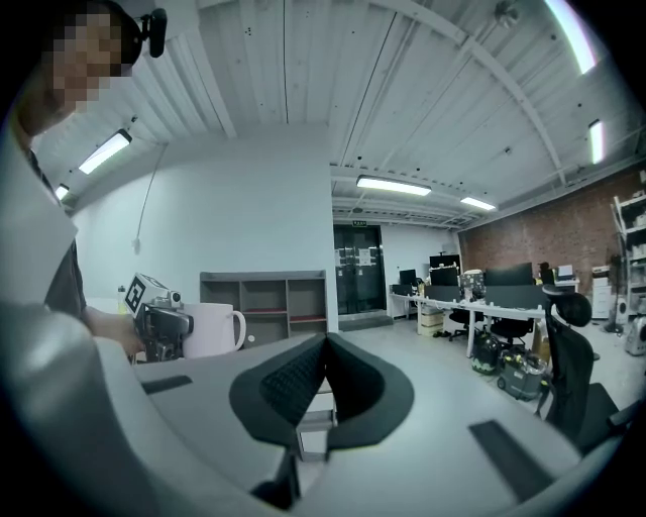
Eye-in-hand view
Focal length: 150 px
Give me the range from the camera to the surface at (384,221). [feet]
It's roughly 13 ft from the lens.
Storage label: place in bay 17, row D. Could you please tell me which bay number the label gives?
The label gives bay 17.
How long would a straight line from the surface at (435,271) to the shelf at (265,304) be? [feet]
I'd say 9 ft.
Guess how far the shelf at (265,304) is from the lens. [feet]
The shelf at (265,304) sits about 3 ft away.
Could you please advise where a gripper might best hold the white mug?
By its handle.
How far is the surface at (414,219) from where the picture was taken? [feet]
The surface at (414,219) sits about 13 ft away.
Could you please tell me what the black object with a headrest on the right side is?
An office chair.
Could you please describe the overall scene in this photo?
This is a bright, open office or workshop with a white corrugated ceiling, strip lights and a brick wall on one side. A dark gripper is in the foreground, and a person on the left is close to a white mug. Desks with monitors, office chairs and a low grey shelving unit are in the background.
